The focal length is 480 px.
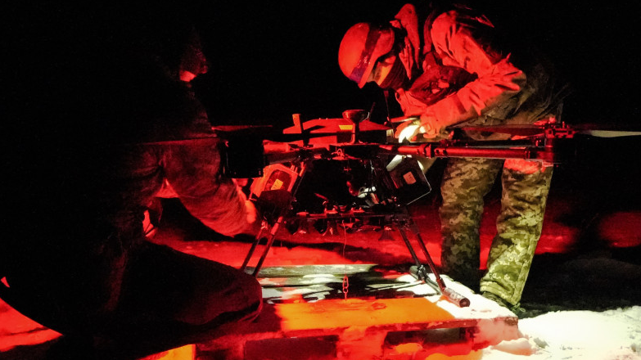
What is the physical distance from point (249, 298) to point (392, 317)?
1.11 metres

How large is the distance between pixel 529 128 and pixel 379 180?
121 cm

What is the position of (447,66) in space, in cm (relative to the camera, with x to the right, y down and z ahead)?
(118, -107, 488)

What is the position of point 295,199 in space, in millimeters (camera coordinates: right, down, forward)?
(-208, 157, 3836)

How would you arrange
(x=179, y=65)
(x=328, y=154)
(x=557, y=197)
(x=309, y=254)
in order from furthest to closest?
(x=557, y=197)
(x=309, y=254)
(x=328, y=154)
(x=179, y=65)

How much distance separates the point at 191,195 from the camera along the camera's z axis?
2.93 metres

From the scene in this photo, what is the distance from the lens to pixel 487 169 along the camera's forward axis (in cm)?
503

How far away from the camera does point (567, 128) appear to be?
9.69ft

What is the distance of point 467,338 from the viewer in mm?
3768

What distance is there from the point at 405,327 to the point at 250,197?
153 centimetres

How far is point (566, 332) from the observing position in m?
4.16

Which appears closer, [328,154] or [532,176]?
[328,154]

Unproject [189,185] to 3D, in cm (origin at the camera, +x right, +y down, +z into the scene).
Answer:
(-81, 3, 287)

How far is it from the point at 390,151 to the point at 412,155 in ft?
1.30

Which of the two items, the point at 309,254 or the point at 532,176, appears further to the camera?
the point at 309,254

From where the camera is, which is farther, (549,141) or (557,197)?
(557,197)

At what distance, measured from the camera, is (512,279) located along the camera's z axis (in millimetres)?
4531

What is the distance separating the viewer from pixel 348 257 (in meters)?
7.04

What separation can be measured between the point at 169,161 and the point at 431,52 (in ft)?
10.4

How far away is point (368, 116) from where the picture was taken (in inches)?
146

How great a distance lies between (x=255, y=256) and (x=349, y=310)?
3.00 m

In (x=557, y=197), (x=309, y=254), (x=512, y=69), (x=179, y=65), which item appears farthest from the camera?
(x=557, y=197)

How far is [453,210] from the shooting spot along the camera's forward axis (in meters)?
5.10
